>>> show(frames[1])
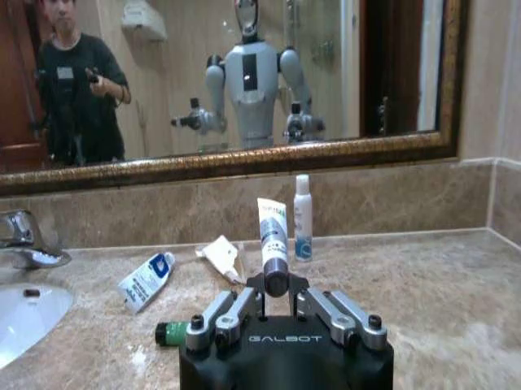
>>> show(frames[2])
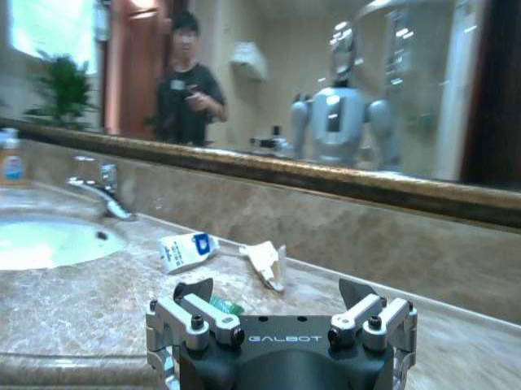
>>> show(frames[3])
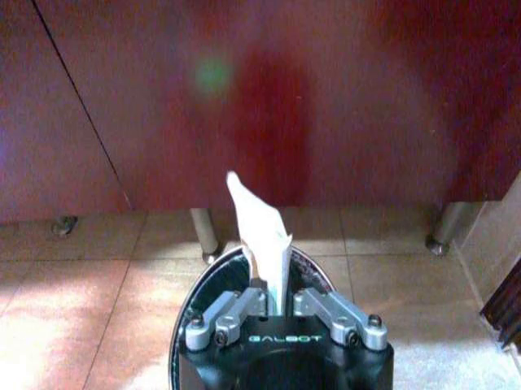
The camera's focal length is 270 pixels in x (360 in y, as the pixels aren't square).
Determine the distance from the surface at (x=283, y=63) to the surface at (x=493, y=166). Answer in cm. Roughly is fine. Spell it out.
Forty-two centimetres
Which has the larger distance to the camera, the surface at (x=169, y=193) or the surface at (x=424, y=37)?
The surface at (x=169, y=193)
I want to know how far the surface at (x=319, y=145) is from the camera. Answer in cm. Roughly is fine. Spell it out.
Forty-eight centimetres
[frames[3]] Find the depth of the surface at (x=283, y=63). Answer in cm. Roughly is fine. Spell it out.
Forty centimetres
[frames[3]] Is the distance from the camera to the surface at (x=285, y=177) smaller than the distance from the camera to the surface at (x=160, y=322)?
Yes
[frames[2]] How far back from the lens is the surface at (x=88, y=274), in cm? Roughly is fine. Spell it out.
Forty-four centimetres
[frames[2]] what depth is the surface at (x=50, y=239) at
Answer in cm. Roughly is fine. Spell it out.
Sixty-seven centimetres
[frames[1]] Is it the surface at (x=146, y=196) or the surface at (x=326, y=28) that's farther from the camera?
The surface at (x=326, y=28)
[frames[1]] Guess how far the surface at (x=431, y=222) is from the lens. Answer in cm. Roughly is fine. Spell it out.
Sixty-one centimetres
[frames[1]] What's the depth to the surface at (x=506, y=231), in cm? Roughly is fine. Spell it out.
Fifty-five centimetres
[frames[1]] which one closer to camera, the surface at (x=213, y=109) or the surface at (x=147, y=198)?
The surface at (x=147, y=198)
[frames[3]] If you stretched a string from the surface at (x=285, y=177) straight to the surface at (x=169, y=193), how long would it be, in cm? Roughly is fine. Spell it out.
Twenty-five centimetres
